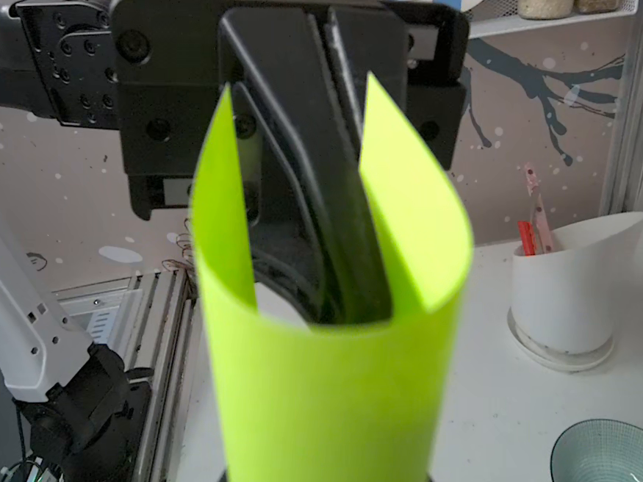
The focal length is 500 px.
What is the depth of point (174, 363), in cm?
65.5
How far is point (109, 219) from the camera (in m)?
0.771
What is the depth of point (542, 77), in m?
0.731
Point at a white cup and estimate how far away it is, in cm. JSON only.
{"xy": [565, 296], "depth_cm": 51.5}
